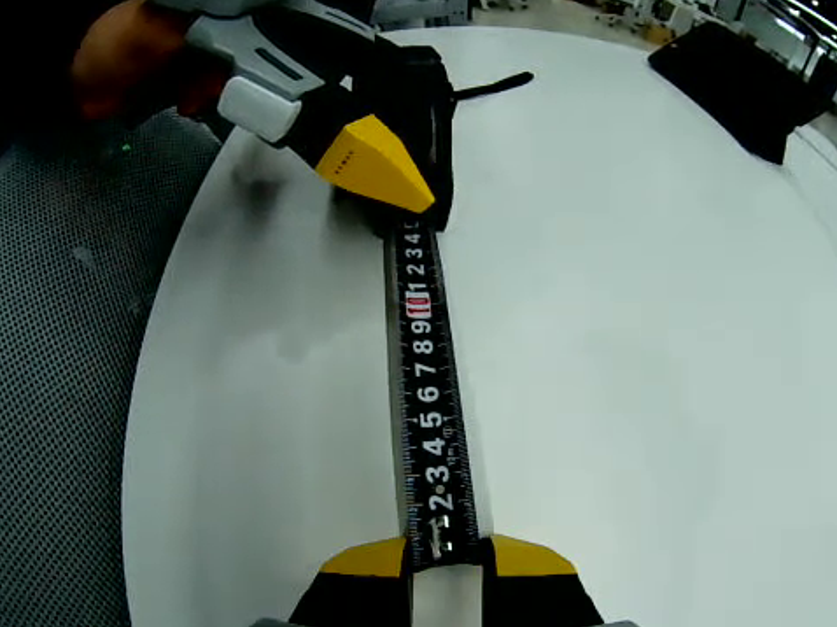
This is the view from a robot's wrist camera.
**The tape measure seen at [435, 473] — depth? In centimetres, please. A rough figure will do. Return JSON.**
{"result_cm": 12}

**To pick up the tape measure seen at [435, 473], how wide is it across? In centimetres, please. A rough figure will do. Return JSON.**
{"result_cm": 2}

